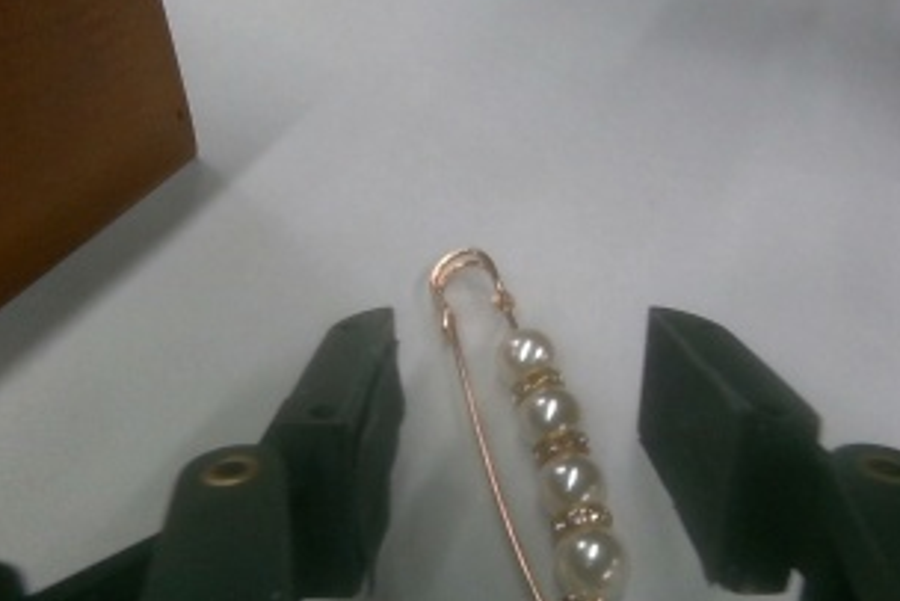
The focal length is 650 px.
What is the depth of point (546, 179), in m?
0.159
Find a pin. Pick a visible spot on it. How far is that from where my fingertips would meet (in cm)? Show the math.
Where the fingertips would meet: at (514, 362), depth ≈ 11.4 cm
Pin: at (590, 563), depth ≈ 10.1 cm
Ahead = object depth − fingertip depth = 10.1 − 11.4 = -1.3 cm
Right of the fingertips ≈ 1.1 cm
Down from the fingertips ≈ 3.1 cm
Straight-line distance = √(ahead² + right² + down²) = √((-1.3)² + 1.1² + 3.1²) = 3.5 cm
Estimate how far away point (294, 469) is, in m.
0.071
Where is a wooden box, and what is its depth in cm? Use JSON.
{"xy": [13, 125], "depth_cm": 10.5}
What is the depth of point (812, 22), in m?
0.218
